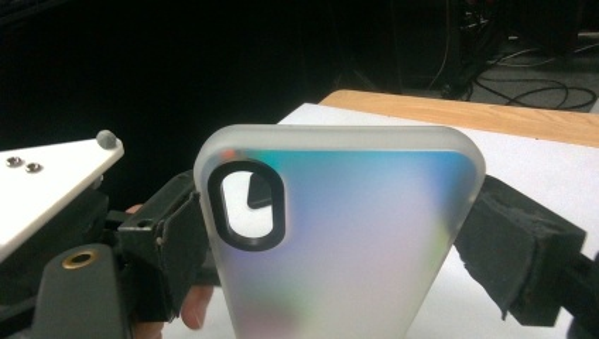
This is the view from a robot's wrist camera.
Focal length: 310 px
Operator: The surface at x=206, y=58 or the surface at x=349, y=325, farther from camera?
Robot: The surface at x=206, y=58.
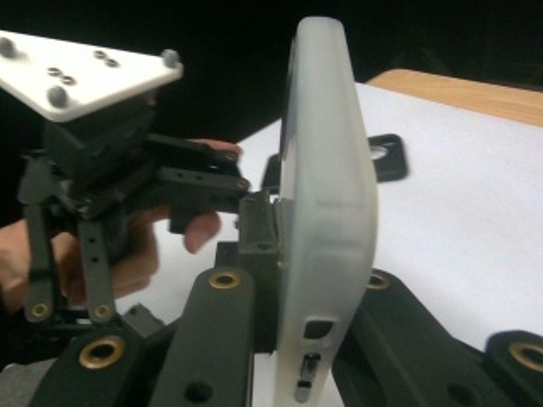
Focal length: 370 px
Operator: The surface at x=33, y=65 or the surface at x=391, y=80, farther from camera?
Robot: The surface at x=391, y=80.
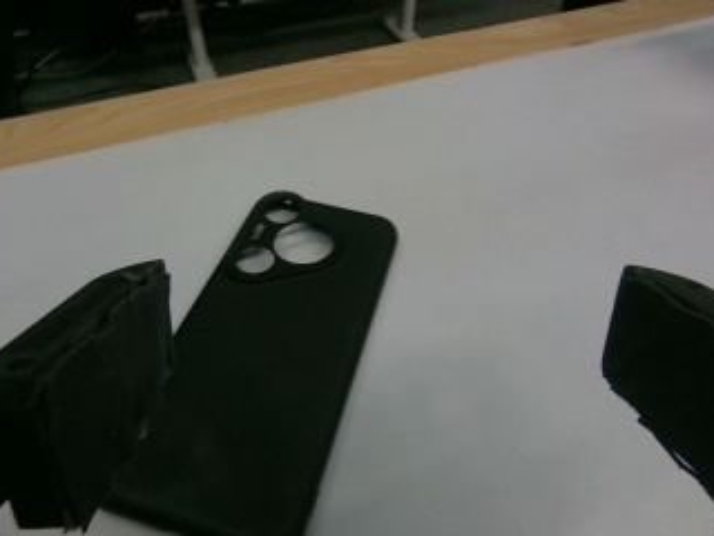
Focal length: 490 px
Operator: The surface at x=663, y=508 or the surface at x=641, y=135, farther from camera?
Robot: The surface at x=641, y=135.
